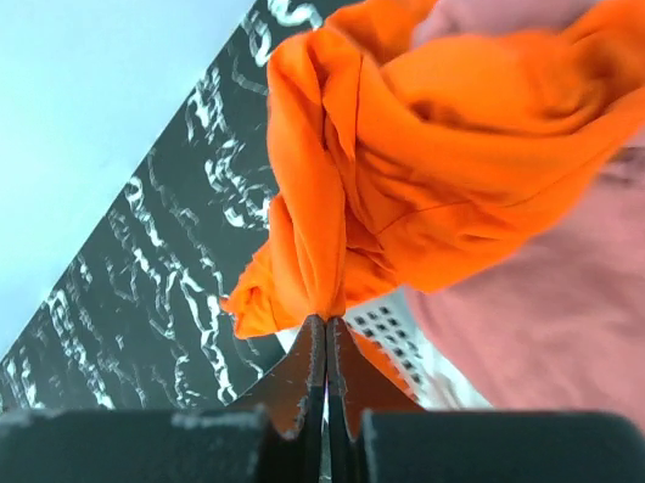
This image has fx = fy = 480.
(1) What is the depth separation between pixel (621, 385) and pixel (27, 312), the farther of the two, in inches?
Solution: approximately 15.8 inches
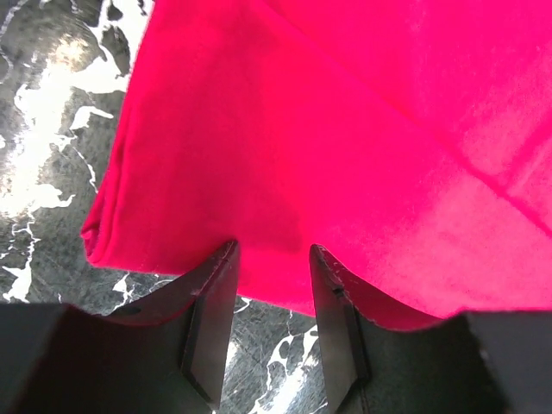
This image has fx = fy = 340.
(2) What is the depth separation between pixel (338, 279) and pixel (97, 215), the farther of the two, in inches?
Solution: approximately 0.9 inches
